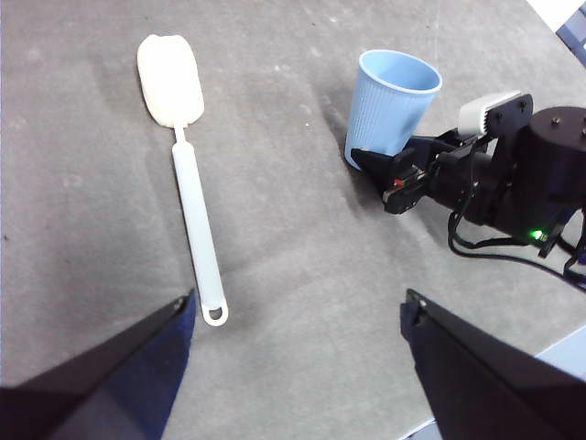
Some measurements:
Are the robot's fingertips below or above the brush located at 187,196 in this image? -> below
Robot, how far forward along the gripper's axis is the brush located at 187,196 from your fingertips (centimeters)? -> around 22.6 cm
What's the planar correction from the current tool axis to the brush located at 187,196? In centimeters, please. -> left: 9.7 cm / down: 3.4 cm
